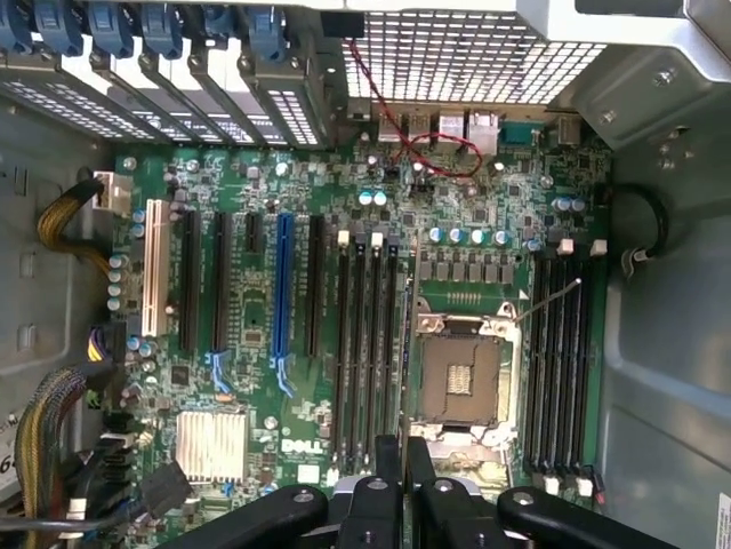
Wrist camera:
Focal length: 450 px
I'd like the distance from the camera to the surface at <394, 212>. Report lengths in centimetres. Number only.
29.3
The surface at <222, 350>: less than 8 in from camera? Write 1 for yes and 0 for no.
0
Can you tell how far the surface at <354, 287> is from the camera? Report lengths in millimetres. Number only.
292
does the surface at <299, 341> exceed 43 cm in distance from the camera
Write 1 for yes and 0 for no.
0
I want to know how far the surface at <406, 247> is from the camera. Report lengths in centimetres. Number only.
29.2
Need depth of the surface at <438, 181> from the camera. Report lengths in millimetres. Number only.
291
